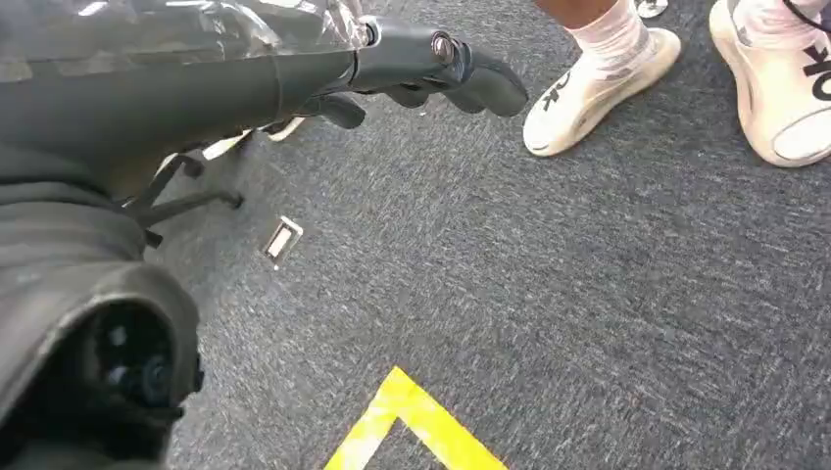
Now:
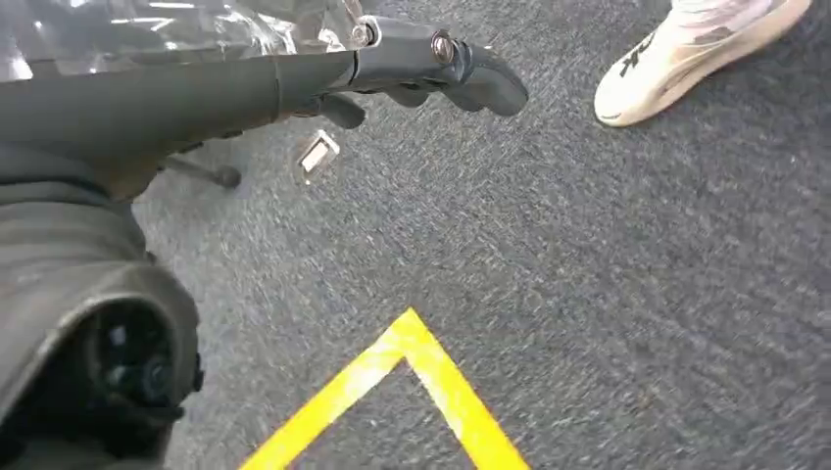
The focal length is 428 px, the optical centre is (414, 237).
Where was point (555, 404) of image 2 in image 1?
[552, 428]
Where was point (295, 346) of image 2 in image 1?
[286, 434]
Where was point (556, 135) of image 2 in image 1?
[497, 176]
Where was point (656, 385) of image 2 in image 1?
[640, 383]
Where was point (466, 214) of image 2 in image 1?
[432, 264]
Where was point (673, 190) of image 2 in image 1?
[609, 201]
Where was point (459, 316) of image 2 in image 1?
[443, 363]
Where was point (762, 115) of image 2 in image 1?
[664, 123]
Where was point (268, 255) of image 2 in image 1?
[246, 347]
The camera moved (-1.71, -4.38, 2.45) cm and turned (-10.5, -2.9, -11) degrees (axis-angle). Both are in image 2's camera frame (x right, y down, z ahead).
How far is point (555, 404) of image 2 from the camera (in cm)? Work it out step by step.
Match in image 1: (552, 428)
Lens distortion: small
Corrected for the turn = (552, 428) rotated by (10.5, 2.9, 11) degrees = (536, 366)
Parallax in y = 366 − 404 = -38 px
Pixels from centre = 366 − 237 = 129 px
Depth = (focal length × move down − pixels from centre × move ahead) ÷ parallax = (428 × (-4.38) − 129 × 2.45) ÷ (-38) = (-1874.64 − 316.05) ÷ (-38) = -2190.69 ÷ (-38) = 57.6 cm
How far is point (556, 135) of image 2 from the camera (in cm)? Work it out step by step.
Match in image 1: (497, 176)
Lens distortion: small
Corrected for the turn = (497, 176) rotated by (10.5, 2.9, 11) degrees = (542, 113)
Parallax in y = 113 − 135 = -22 px
Pixels from centre = 113 − 237 = -124 px
Depth = (focal length × move down − pixels from centre × move ahead) ÷ parallax = (428 × (-4.38) − (-124) × 2.45) ÷ (-22) = (-1874.64 − (-303.8)) ÷ (-22) = -1570.84 ÷ (-22) = 71.4 cm
